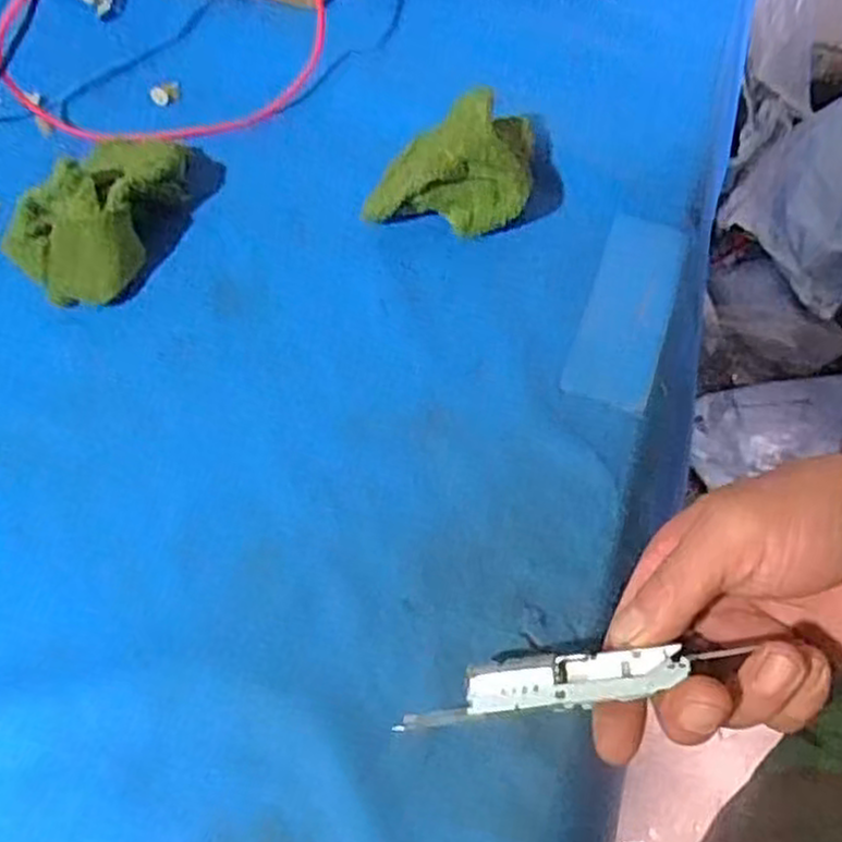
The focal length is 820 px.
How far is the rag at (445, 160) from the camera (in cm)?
41.2
